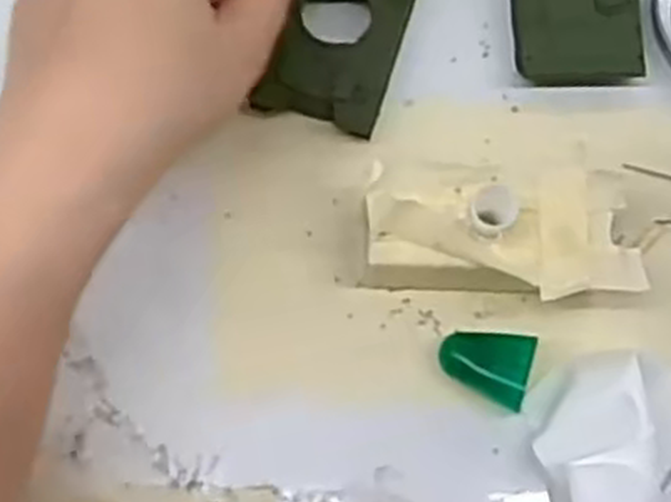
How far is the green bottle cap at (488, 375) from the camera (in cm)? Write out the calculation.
Opposite edges: (438, 358), (534, 358)
Physical size ≈ 3.2 cm
Size in the image = 534 - 438 = 96 px
Focal length ≈ 990 px
Depth = focal length · physical size / size in the image = 990 · 3.2 / 96 = 33.0 cm
